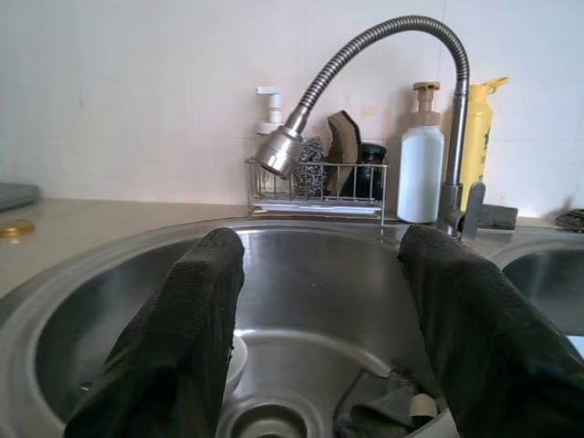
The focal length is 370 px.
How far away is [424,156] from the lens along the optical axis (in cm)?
49.4

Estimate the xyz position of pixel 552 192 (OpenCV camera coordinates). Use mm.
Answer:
(382, -32, 538)

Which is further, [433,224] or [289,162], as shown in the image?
[433,224]

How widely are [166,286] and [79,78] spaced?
68.6cm

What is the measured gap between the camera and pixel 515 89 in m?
0.509

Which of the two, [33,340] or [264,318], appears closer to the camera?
[33,340]

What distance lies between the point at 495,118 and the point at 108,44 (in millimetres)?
603

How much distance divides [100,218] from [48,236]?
0.089m

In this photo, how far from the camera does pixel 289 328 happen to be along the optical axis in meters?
0.530

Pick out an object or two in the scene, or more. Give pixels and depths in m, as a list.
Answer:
- drain (265, 421): 0.431 m
- cloth (382, 411): 0.370 m

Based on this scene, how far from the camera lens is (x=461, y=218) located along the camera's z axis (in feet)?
1.406

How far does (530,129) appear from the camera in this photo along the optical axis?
519mm

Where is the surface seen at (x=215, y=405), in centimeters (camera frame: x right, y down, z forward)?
(-1.5, 3.9, 7.6)

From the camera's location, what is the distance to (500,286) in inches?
2.59

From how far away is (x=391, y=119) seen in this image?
0.548m

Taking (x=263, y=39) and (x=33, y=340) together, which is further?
(x=263, y=39)

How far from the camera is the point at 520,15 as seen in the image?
0.488m

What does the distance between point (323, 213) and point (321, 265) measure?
7.6 centimetres
